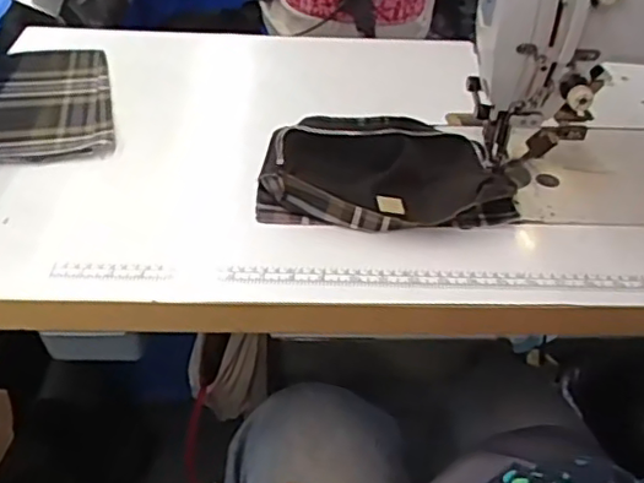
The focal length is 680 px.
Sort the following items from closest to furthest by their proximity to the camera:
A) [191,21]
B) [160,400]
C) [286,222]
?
[286,222], [160,400], [191,21]

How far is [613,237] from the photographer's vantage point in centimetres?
63.5

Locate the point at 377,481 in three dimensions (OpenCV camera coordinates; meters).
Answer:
(0.046, 0.201, 0.573)

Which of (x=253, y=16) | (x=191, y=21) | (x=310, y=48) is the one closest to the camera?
(x=310, y=48)

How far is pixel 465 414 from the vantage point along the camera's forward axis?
3.669 feet

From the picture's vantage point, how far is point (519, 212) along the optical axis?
648mm

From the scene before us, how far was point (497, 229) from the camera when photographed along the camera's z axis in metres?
0.631

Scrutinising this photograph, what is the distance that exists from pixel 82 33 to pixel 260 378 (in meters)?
0.516

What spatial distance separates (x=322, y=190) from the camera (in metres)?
0.616

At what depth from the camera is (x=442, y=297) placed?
0.561 m

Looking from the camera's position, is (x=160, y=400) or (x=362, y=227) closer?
(x=362, y=227)

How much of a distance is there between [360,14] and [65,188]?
2.966 ft

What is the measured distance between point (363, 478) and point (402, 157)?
0.298 meters

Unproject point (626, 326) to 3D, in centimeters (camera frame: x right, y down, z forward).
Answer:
(25.5, 7.2, 57.1)

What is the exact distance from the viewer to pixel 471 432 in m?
1.119

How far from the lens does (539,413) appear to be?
1113 mm

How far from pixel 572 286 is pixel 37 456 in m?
0.925

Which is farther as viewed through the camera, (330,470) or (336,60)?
(336,60)

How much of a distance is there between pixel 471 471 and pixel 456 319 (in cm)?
12.3

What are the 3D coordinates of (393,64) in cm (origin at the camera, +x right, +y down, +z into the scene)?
(9.8, -24.4, 94.0)

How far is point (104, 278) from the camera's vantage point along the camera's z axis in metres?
0.566

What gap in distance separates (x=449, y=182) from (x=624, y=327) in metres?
0.208

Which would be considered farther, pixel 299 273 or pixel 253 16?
pixel 253 16
